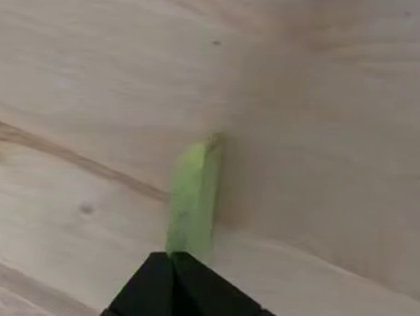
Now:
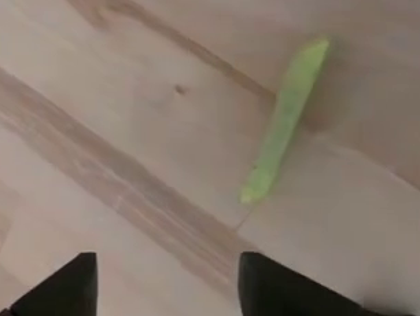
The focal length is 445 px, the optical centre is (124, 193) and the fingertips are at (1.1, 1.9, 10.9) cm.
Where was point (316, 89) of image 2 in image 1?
[222, 184]
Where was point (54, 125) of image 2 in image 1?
out of view
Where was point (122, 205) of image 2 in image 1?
out of view
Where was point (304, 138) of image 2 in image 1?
[223, 236]
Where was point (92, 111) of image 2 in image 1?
[3, 245]
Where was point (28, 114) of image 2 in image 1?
out of view
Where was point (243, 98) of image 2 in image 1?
[148, 206]
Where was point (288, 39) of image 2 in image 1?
[185, 142]
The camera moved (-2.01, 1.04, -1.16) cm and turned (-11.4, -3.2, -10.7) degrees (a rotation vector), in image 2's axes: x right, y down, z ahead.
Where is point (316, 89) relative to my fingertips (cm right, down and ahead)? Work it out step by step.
Same point in image 1: (222, 184)
Lens distortion: small
Corrected for the turn = (222, 184) rotated by (11.4, 3.2, 10.7) degrees = (259, 115)
Disparity in x = 259 - 316 = -57 px
Pixels from centre = 259 - 124 = 135 px
Depth = (focal length * move right - pixels from centre * move ahead) / disparity = (445 * (-2.01) - 135 * (-1.16)) / (-57) = (-894.45 - (-156.6)) / (-57) = -737.85 / (-57) = 12.9 cm
Right of the camera = (x - centre x) * depth / focal length = (316 - 124) * 12.9 / 445 = 5.6 cm
Down from the camera = (y - centre y) * depth / focal length = (89 - 193) * 12.9 / 445 = -3.0 cm
Offset = (right, down, depth) - fingertips = (5.6, -3.0, 12.9) - (1.1, 1.9, 10.9) = (4.5, -4.9, 2.0) cm
Is that point where the fingertips would close? no
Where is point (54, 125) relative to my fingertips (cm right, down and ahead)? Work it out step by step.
Same point in image 1: out of view, so can't triangulate
Estimated depth ≈ 17.0 cm
Right of the camera = (x - centre x) * depth / focal length = (54 - 124) * 17.0 / 445 = -2.7 cm
Down from the camera = (y - centre y) * depth / focal length = (125 - 193) * 17.0 / 445 = -2.6 cm
Offset = (right, down, depth) - fingertips = (-2.7, -2.6, 17.0) - (1.1, 1.9, 10.9) = (-3.8, -4.5, 6.1) cm
Is that point where the fingertips would close? no
